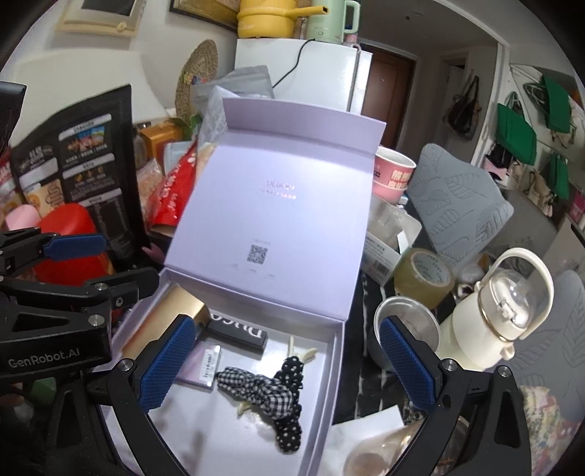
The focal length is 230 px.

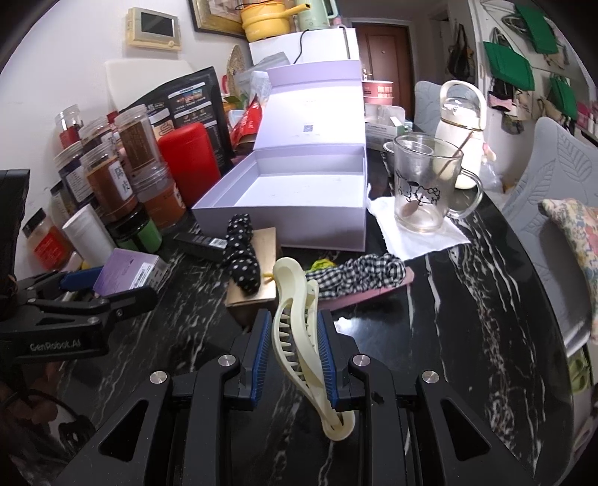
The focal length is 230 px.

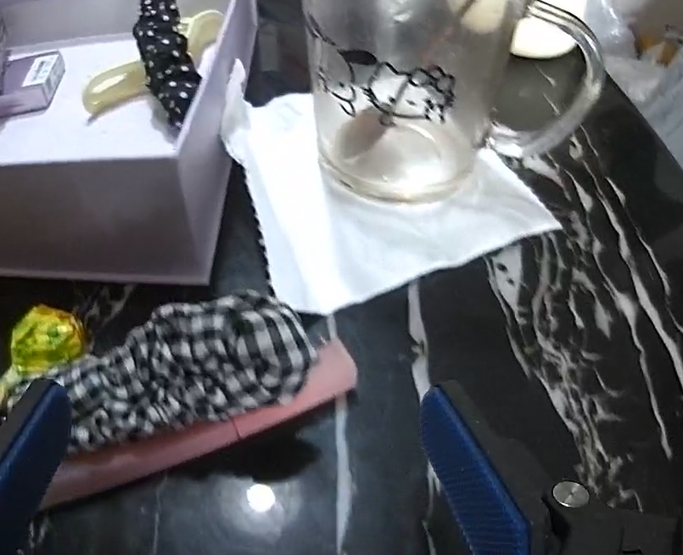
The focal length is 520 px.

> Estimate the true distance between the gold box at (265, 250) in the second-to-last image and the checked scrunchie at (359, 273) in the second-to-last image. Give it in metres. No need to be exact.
0.09 m.
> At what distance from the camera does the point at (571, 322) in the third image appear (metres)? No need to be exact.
0.19 m.
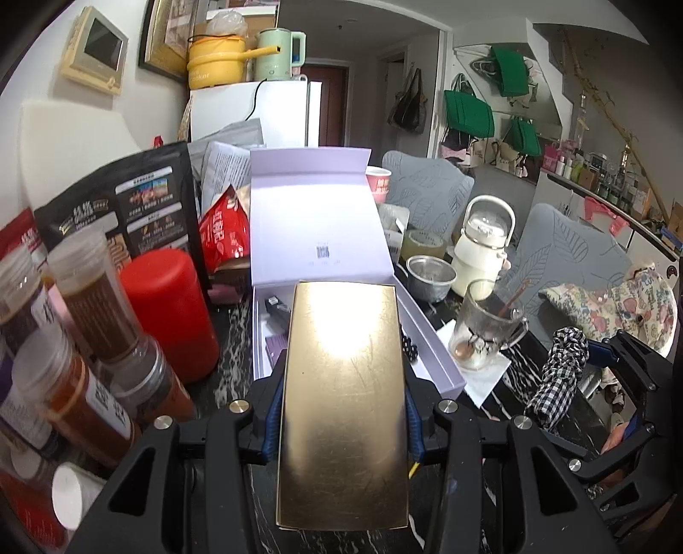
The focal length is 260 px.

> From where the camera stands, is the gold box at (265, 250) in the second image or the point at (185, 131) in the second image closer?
The gold box at (265, 250) in the second image.
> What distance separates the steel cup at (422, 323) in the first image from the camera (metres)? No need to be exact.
0.25 m.
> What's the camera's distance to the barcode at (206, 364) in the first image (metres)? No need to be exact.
0.21 m.
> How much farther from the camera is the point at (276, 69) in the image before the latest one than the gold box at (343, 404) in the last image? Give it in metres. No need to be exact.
0.20 m.
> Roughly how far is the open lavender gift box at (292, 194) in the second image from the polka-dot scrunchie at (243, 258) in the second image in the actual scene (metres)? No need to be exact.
0.21 m.
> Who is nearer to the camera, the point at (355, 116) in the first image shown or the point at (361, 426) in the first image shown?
The point at (361, 426) in the first image shown.
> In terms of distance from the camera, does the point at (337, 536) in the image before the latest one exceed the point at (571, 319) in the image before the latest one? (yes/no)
No.
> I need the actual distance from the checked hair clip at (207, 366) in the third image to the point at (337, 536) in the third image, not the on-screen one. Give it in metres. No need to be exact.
0.06 m.
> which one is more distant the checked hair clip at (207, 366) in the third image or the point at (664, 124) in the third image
The point at (664, 124) in the third image.
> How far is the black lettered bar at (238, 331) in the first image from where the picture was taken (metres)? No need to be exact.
0.23 m.
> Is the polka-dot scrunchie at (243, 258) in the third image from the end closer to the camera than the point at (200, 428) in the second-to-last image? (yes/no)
No.
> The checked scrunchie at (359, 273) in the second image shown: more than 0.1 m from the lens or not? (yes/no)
Yes.
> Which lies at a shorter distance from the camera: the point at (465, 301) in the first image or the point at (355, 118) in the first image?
The point at (465, 301) in the first image.
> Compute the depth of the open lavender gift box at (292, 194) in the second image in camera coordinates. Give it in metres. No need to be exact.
0.37 m.
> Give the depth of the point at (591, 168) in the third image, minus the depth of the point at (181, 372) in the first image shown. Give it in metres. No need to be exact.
0.05 m.
